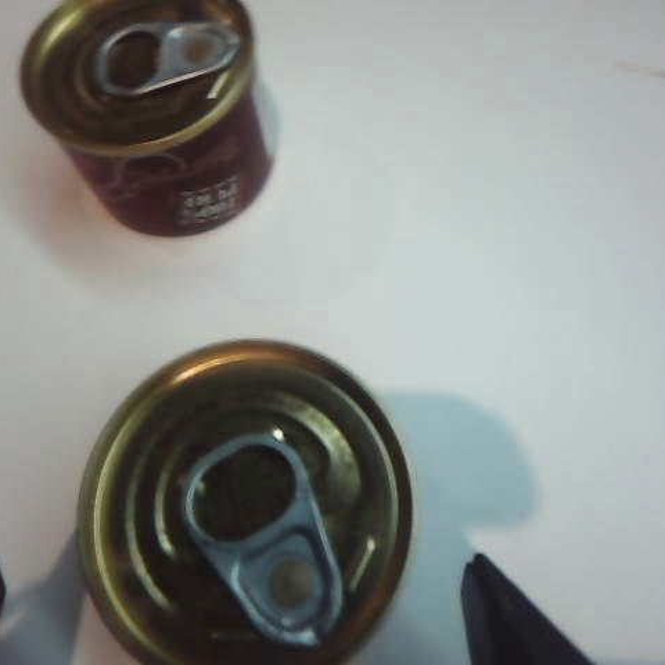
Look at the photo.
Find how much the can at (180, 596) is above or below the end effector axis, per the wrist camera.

0.005m down.

